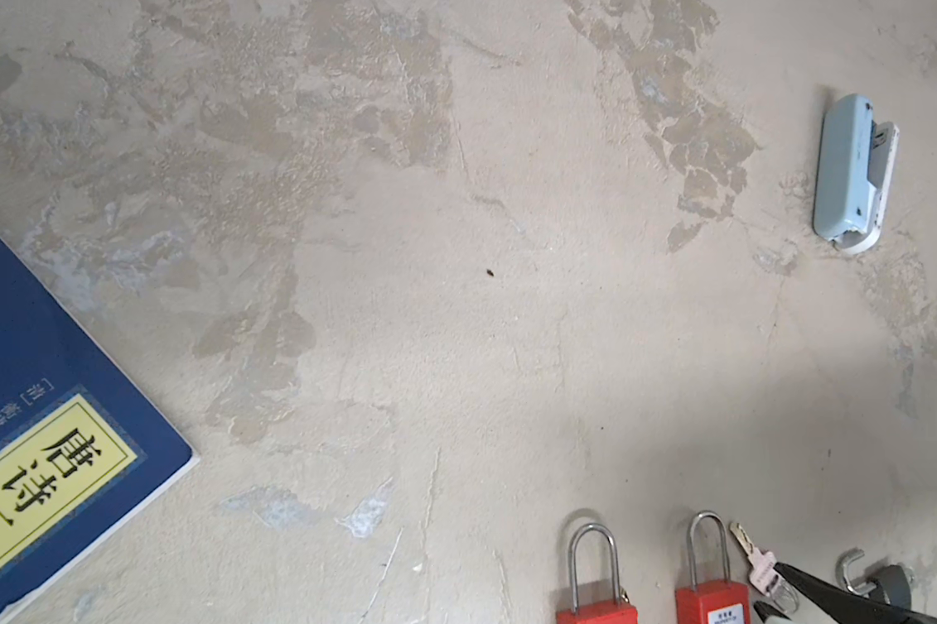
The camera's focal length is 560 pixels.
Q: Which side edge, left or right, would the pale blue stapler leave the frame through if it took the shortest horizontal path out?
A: right
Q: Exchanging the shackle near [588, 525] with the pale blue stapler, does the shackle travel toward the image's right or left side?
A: right
